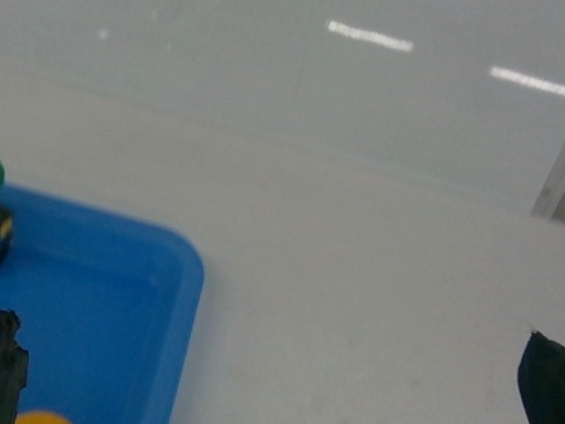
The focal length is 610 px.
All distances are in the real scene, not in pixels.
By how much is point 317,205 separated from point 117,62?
0.214 meters

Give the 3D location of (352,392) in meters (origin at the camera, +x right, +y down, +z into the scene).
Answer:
(0.042, 0.112, 0.381)

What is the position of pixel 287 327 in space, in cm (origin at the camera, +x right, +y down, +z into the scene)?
(0.2, 7.7, 40.0)

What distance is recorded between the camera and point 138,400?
12.68 inches

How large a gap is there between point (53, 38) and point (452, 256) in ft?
1.250

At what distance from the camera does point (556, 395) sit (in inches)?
3.78

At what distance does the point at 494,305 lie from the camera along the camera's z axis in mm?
472

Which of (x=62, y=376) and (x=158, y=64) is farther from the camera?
(x=158, y=64)

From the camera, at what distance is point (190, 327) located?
34.1 centimetres

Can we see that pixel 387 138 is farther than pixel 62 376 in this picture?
Yes

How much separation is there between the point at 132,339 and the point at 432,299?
223 mm

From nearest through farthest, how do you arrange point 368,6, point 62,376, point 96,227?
point 62,376
point 96,227
point 368,6

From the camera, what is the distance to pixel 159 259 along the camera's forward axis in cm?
38.1

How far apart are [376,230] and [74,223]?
0.238 m

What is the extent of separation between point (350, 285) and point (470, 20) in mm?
249

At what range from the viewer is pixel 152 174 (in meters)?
0.465

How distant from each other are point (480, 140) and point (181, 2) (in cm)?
28.7

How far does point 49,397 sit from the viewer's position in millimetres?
316

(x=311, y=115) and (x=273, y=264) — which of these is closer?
(x=273, y=264)

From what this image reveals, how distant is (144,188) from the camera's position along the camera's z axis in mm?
453

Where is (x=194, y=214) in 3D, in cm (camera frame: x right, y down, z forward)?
(-6.6, 0.2, 44.7)

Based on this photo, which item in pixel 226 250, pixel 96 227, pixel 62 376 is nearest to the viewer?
pixel 62 376

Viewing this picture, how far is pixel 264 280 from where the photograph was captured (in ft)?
1.384
